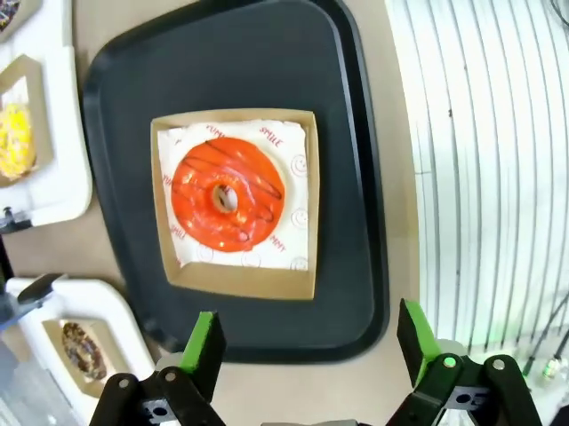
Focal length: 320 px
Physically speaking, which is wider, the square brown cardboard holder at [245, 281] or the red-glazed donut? The square brown cardboard holder.
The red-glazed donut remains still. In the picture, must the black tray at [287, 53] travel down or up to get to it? Down.
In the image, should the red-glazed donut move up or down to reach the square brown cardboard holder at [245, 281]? Down.
